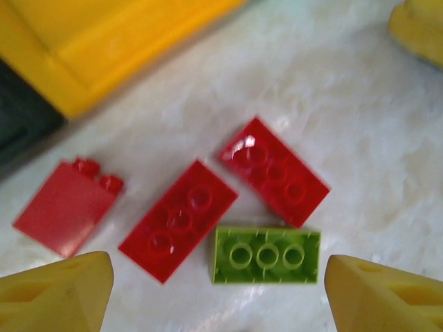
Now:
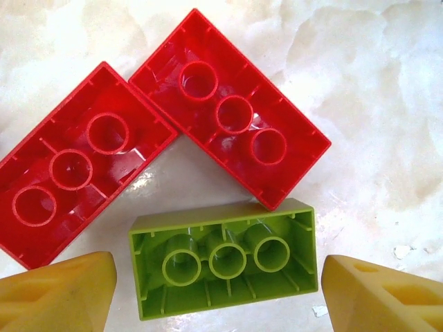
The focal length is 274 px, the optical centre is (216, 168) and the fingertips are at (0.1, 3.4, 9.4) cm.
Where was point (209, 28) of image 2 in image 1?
[263, 127]
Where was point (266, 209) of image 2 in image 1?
[293, 228]
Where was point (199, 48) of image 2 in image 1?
[256, 136]
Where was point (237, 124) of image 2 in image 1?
[277, 179]
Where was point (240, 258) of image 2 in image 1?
[274, 255]
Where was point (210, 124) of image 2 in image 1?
[262, 177]
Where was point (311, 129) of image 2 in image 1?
[318, 182]
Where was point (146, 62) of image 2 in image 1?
[225, 145]
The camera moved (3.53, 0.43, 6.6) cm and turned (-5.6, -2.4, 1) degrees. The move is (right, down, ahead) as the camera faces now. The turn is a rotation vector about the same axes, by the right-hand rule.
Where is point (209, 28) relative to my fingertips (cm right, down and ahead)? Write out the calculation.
Same point in image 1: (263, 127)
Lens distortion: small
With the camera's turn undone = (263, 127) rotated by (5.6, 2.4, -1) degrees = (275, 98)
Shift in y = 98 - 28 = 70 px
Pixels from centre = 98 - 168 = -70 px
Depth = (focal length × move down - pixels from centre × move ahead) / shift = (274 × 0.43 - (-70) × 6.6) / 70 = (117.82 - (-462)) / 70 = 579.82 / 70 = 8.3 cm
Right of the camera = (x - centre x) × depth / focal length = (209 - 216) × 8.3 / 274 = -0.2 cm
Down from the camera = (y - centre y) × depth / focal length = (28 - 168) × 8.3 / 274 = -4.2 cm
From the fingertips = (right, down, depth) - fingertips = (-0.2, -4.2, 8.3) - (0.1, 3.4, 9.4) = (-0.3, -7.6, -1.1) cm
Between the fingers? no
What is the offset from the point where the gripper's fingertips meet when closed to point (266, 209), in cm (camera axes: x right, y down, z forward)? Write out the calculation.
Same point in image 1: (293, 228)
Lens distortion: small
With the camera's turn undone = (293, 228) rotated by (5.6, 2.4, -1) degrees = (305, 200)
Shift in x = 305 - 266 = 39 px
Pixels from centre = 305 - 216 = 89 px
Depth = (focal length × move right - pixels from centre × move ahead) / shift = (274 × 3.53 - 89 × 6.6) / 39 = (967.22 - 587.4) / 39 = 379.82 / 39 = 9.7 cm
Right of the camera = (x - centre x) × depth / focal length = (266 - 216) × 9.7 / 274 = 1.8 cm
Down from the camera = (y - centre y) × depth / focal length = (209 - 168) × 9.7 / 274 = 1.5 cm
From the fingertips = (right, down, depth) - fingertips = (1.8, 1.5, 9.7) - (0.1, 3.4, 9.4) = (1.7, -1.9, 0.3) cm
Between the fingers? maybe
